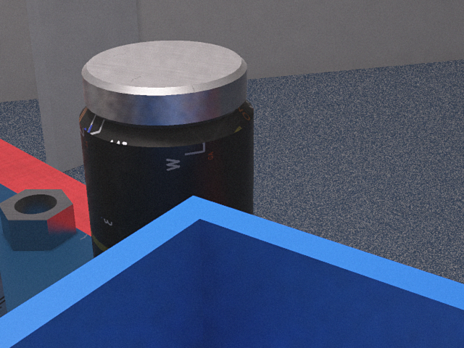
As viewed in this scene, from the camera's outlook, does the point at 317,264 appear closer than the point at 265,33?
Yes

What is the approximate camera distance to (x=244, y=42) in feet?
11.163

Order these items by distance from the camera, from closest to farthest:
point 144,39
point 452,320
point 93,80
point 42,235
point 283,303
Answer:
1. point 452,320
2. point 283,303
3. point 93,80
4. point 42,235
5. point 144,39

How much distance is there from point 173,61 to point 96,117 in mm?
35

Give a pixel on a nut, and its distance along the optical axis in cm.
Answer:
[40, 225], 35.4 cm

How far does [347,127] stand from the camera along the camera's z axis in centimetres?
294.3

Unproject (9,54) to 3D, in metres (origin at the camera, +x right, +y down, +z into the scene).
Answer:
(-0.944, -0.507, 3.161)

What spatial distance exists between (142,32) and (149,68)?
3071 millimetres

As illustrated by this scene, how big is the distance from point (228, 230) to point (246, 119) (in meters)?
0.060

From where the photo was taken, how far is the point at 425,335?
20.1 cm

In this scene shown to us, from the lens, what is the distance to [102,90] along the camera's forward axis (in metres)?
0.258

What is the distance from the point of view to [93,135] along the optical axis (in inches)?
10.48

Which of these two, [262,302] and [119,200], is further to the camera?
[119,200]

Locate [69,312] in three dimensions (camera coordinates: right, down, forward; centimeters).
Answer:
(-4.2, 3.6, 19.4)

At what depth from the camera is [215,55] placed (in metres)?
0.285

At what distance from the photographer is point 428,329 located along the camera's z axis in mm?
200

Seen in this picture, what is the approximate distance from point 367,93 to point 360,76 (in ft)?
0.755

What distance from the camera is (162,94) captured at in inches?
9.89
